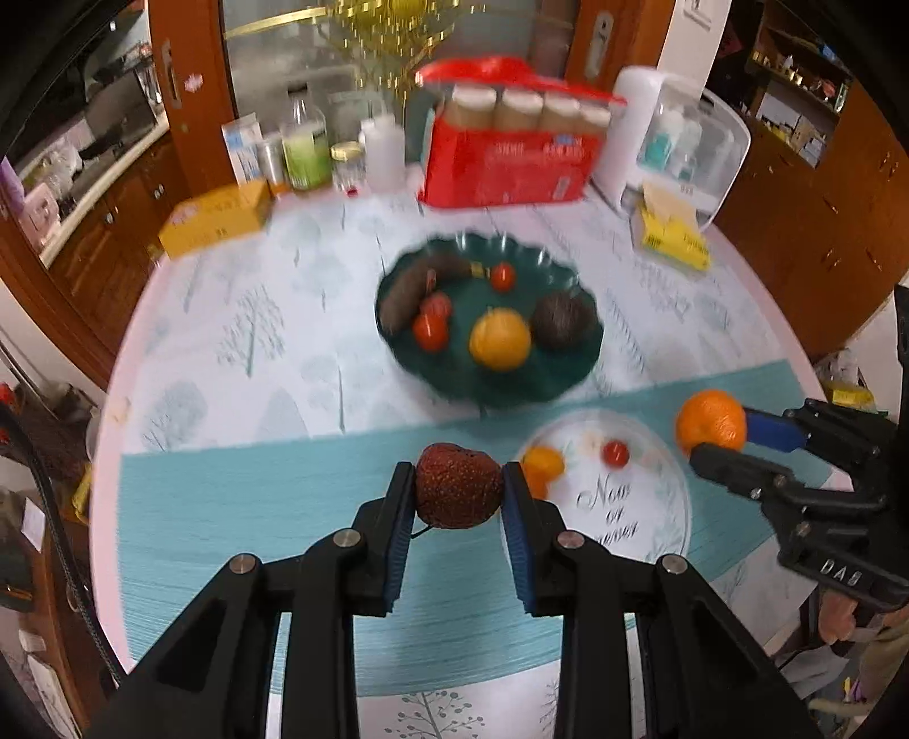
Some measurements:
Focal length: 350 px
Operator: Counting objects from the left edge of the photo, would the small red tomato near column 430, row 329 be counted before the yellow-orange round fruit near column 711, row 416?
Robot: yes
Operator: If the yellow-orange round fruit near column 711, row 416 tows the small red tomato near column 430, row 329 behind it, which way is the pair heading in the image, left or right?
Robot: right
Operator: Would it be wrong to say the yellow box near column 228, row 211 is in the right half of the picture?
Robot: yes
